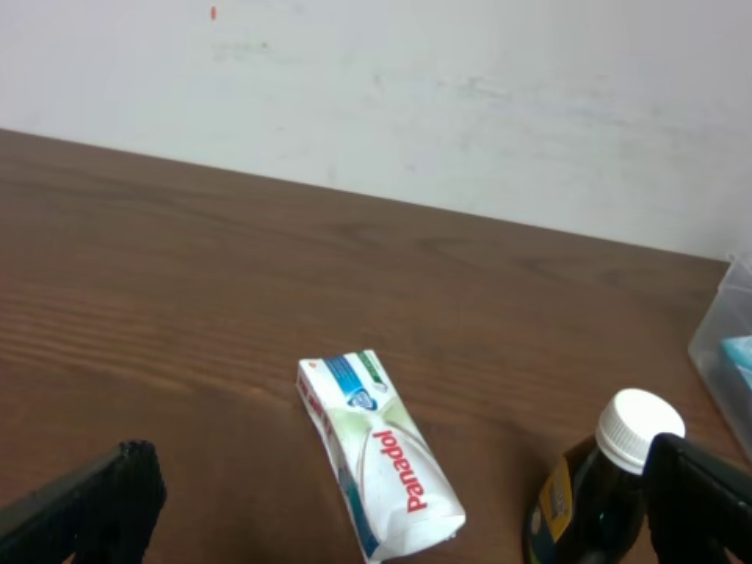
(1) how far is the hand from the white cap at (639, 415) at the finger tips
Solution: 15.2 cm.
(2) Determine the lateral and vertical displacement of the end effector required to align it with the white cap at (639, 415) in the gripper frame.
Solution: 10.2 cm right, 6.7 cm down.
